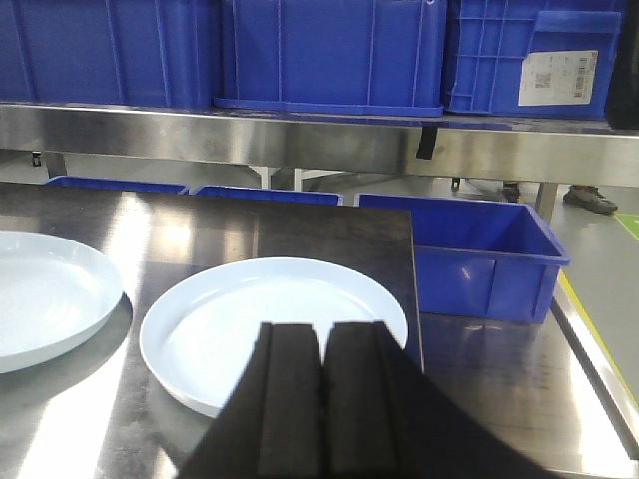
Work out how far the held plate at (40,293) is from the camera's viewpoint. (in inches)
16.1

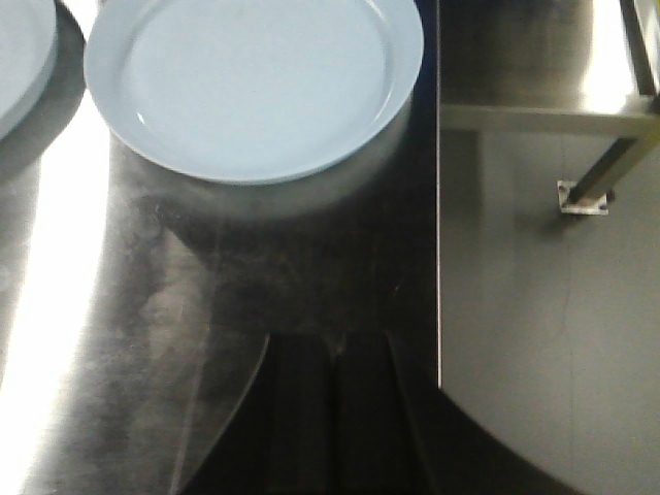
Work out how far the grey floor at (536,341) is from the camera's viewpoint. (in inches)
38.4

